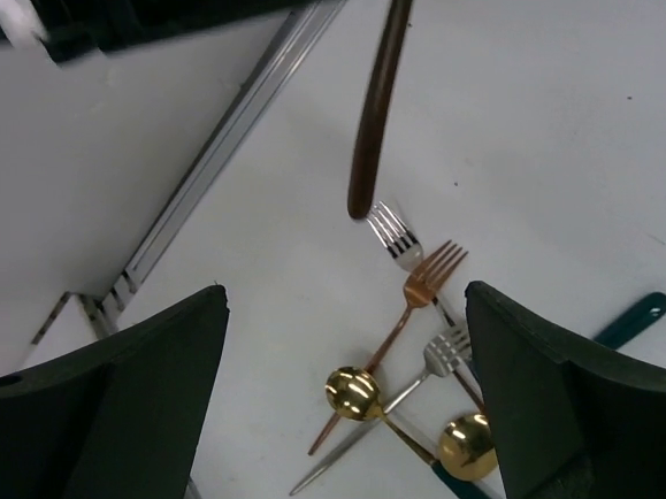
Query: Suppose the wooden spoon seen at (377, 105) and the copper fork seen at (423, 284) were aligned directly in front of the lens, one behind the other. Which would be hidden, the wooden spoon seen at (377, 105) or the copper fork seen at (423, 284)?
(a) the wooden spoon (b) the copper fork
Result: (b) the copper fork
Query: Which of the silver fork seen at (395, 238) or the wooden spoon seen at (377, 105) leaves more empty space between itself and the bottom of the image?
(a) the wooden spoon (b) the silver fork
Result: (a) the wooden spoon
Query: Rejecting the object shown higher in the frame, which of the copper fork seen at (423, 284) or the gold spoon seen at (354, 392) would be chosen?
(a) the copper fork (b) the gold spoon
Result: (b) the gold spoon
